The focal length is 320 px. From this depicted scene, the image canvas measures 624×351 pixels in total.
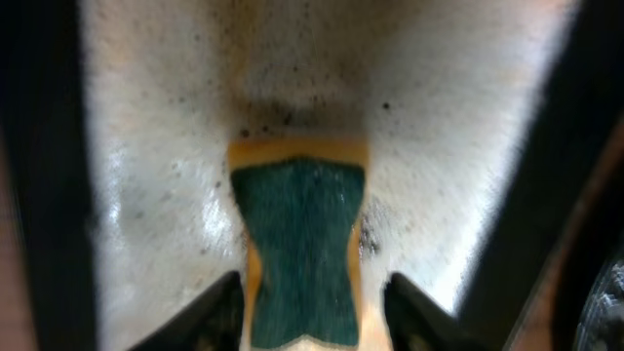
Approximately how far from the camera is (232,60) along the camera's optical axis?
11.8 cm

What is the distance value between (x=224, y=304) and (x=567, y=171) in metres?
0.156

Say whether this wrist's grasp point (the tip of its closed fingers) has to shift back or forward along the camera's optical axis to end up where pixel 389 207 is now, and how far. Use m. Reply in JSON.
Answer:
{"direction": "forward", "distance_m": 0.048}

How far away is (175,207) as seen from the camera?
137 mm

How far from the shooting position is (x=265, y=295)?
11.2cm

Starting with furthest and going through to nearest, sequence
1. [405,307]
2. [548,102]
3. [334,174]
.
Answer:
[548,102], [334,174], [405,307]

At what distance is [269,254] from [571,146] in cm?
13.8

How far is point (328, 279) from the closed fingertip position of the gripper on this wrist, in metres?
0.017

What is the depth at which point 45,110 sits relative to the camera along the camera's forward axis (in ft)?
0.392

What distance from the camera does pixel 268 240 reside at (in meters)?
0.109

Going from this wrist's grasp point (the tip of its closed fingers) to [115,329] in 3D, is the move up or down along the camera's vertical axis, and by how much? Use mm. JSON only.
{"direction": "down", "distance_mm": 42}

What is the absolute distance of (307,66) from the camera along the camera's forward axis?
12.1cm

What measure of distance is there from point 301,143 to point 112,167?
0.078 meters

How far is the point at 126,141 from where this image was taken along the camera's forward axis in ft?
0.414

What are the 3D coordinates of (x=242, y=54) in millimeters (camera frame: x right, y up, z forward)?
(-27, 45, 117)

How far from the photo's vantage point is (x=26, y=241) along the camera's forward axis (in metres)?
0.140

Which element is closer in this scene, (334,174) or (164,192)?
(334,174)

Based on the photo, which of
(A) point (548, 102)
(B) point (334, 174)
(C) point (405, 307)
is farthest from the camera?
(A) point (548, 102)

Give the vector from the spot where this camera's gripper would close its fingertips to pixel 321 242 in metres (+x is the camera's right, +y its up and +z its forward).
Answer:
(0.004, 0.011, 0.014)

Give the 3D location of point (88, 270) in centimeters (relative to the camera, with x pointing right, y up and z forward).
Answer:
(-10.3, -4.3, 14.3)

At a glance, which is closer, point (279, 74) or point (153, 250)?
point (279, 74)

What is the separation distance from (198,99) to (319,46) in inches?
2.00

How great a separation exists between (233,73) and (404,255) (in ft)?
0.366

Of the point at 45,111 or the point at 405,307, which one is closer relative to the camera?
the point at 405,307

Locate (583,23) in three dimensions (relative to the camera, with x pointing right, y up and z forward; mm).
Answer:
(104, 58, 120)

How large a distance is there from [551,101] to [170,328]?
157 millimetres

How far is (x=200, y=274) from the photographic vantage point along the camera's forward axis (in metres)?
0.149
